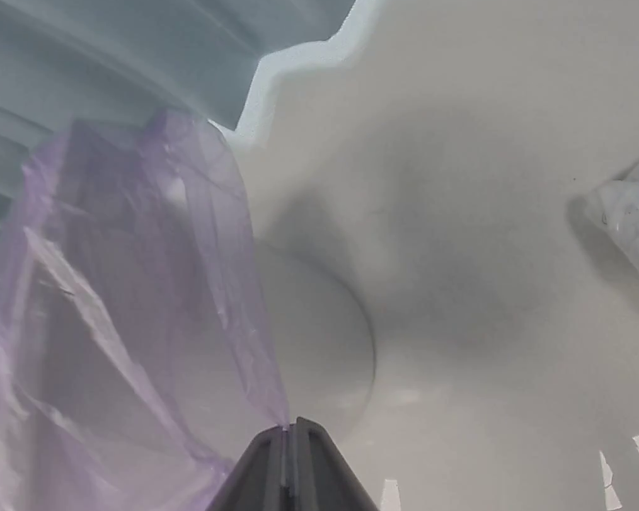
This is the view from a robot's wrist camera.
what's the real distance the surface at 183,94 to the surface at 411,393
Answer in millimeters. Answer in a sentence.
A string stretched from the surface at 183,94 to the surface at 411,393 would measure 435 mm.

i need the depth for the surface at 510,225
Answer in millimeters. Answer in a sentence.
The depth of the surface at 510,225 is 221 mm.

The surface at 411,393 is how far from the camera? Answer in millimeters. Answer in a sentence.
Along the camera's viewing axis, the surface at 411,393 is 231 mm out.

